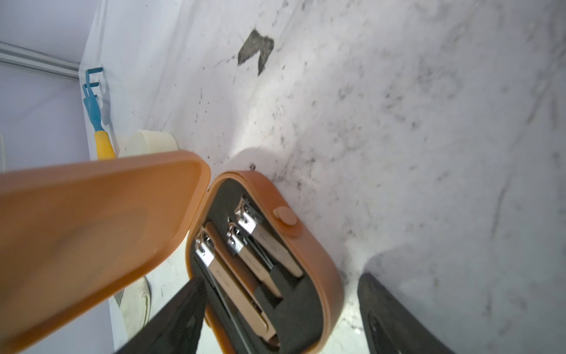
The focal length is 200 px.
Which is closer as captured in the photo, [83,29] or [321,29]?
[321,29]

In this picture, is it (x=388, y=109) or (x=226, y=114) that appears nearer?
(x=388, y=109)

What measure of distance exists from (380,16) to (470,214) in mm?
84

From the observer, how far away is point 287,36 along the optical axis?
0.384ft

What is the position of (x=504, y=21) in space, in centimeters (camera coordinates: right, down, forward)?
(7.5, -4.7, 6.6)

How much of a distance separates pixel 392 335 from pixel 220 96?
164 millimetres

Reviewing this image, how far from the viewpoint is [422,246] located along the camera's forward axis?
8.3cm

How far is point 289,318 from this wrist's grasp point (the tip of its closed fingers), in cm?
2.1

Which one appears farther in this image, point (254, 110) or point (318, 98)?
point (254, 110)

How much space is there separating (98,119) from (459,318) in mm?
469

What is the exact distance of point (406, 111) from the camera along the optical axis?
0.084 meters

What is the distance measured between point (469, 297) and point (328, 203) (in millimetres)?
63

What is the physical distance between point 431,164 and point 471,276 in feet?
0.136

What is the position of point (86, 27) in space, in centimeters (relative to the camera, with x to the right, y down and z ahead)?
(-38.3, -27.0, 39.3)

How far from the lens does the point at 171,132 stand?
211mm

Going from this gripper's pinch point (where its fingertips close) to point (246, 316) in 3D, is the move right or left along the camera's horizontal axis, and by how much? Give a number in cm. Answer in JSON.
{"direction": "left", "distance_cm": 2.0}

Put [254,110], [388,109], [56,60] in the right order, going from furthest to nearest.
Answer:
[56,60]
[254,110]
[388,109]

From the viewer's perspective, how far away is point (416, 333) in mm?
61

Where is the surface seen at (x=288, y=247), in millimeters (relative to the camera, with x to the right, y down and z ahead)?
(5, 35, 100)

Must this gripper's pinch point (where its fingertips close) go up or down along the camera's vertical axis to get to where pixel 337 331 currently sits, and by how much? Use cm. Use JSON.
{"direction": "down", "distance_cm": 3.0}

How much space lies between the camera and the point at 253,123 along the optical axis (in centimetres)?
13.8

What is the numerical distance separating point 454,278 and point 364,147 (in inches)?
2.36

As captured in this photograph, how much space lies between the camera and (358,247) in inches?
3.90

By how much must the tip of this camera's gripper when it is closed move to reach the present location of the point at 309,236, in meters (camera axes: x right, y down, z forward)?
(0.016, -0.018, 0.015)

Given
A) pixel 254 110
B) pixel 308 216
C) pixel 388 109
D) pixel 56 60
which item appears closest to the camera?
pixel 388 109

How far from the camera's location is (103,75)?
35.4cm

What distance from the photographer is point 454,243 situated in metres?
0.077
